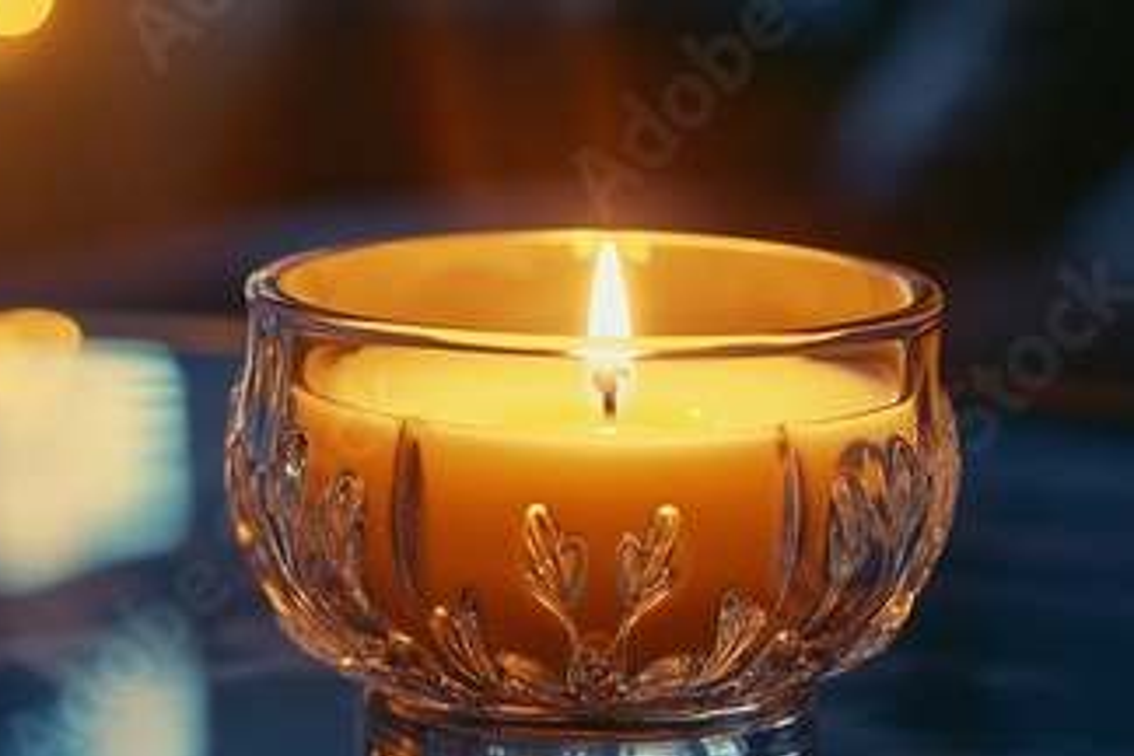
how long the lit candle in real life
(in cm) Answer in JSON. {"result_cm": 8}
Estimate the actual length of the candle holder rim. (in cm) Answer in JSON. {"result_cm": 10}
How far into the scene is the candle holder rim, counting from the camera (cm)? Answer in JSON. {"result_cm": 58}
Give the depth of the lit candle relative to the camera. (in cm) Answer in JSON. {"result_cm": 60}
